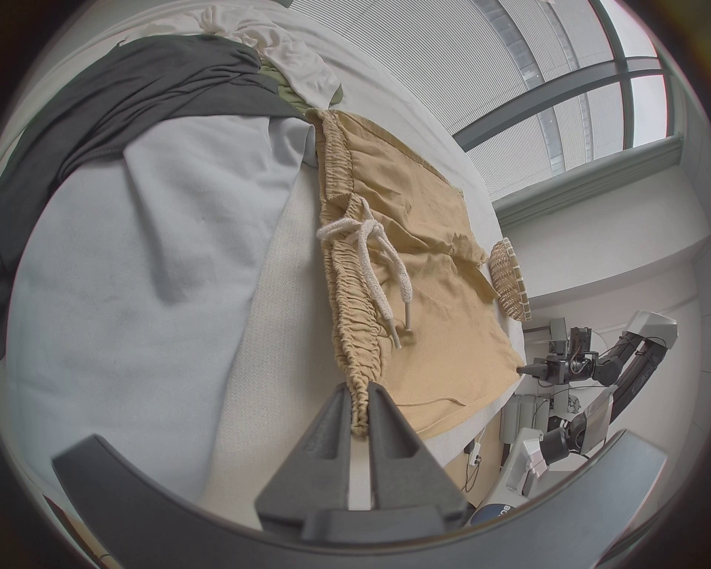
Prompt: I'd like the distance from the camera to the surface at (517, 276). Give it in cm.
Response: The surface at (517, 276) sits about 41.7 centimetres away.

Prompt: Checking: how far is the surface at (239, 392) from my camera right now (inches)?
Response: Maybe 4.1 inches.

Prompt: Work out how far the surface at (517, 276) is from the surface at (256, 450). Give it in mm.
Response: About 610 millimetres.

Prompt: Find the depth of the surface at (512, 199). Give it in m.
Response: About 1.320 metres.

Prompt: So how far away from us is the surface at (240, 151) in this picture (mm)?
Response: The surface at (240, 151) sits about 120 millimetres away.

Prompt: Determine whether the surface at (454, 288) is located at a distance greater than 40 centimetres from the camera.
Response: no

